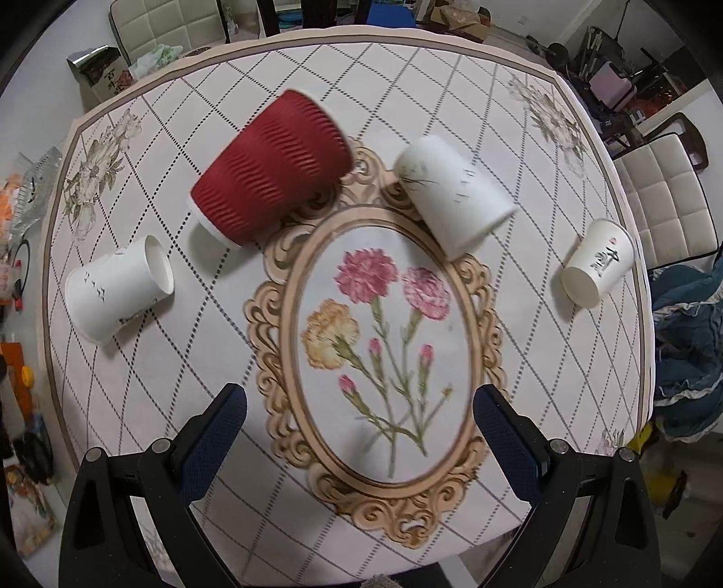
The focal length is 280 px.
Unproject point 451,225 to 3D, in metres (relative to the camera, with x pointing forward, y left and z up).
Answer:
(0.182, -0.064, 0.057)

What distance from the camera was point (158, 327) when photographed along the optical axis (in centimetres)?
20.1

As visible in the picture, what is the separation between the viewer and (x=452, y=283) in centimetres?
23.0

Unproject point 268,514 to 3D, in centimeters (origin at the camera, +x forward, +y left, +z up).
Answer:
(19.7, 8.5, -19.3)

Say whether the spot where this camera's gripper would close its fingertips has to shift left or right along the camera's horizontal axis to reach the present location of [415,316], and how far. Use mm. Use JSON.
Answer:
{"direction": "right", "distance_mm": 45}

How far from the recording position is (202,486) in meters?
0.065

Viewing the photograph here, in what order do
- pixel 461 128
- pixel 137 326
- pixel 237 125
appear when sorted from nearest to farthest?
1. pixel 137 326
2. pixel 237 125
3. pixel 461 128

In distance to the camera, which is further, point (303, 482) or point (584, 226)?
point (584, 226)

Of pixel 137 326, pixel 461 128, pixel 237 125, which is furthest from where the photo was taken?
pixel 461 128

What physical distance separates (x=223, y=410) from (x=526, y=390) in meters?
0.262

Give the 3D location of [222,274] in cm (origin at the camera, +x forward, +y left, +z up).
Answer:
(21.1, 11.4, 2.7)

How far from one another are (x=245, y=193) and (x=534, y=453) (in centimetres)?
19.5

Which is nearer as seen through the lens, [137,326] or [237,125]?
[137,326]

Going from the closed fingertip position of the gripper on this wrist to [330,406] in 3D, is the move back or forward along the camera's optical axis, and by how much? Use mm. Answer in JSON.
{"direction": "forward", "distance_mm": 83}

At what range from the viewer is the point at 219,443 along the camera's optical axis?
0.083 meters

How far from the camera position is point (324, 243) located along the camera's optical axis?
22.2 centimetres

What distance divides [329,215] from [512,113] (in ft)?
0.958

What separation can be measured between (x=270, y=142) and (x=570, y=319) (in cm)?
32.6

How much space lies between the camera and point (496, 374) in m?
0.229

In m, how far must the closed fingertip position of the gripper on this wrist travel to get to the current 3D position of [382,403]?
0.099

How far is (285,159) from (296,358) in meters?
0.146

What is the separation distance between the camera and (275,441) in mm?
206

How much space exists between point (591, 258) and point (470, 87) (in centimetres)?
25.7

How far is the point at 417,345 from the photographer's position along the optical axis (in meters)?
0.223

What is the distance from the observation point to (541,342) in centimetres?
23.7

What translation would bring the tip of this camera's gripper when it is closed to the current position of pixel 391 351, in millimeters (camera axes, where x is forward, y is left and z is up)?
(92, -25, 1)
